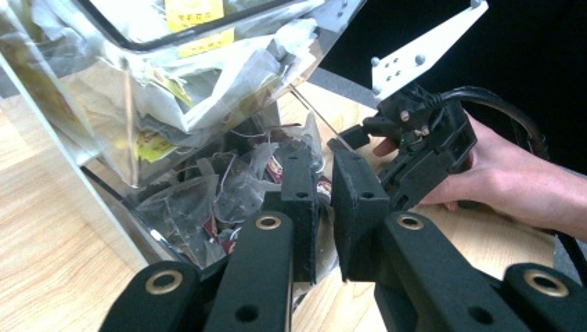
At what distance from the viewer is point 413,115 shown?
20.5 centimetres

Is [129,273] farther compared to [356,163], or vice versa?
[129,273]

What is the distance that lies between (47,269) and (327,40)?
26.0cm

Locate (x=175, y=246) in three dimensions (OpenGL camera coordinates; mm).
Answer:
(-64, -43, -161)

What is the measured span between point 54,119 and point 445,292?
0.536 ft

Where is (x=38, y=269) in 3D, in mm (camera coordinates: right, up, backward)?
(-194, -78, -226)

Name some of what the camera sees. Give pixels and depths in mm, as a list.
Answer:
- yellow packet labels (187, 13): 147 mm

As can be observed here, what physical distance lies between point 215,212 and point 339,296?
11.9cm

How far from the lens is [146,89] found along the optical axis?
102 mm

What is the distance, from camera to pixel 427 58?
0.20 meters

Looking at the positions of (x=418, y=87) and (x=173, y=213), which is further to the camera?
(x=418, y=87)

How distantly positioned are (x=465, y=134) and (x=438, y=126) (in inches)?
0.96

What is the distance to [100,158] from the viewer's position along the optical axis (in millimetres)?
139

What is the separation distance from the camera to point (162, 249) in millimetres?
159

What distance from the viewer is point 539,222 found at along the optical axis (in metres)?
0.24

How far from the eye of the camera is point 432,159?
0.728 feet

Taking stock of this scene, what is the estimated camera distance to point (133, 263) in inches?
7.89
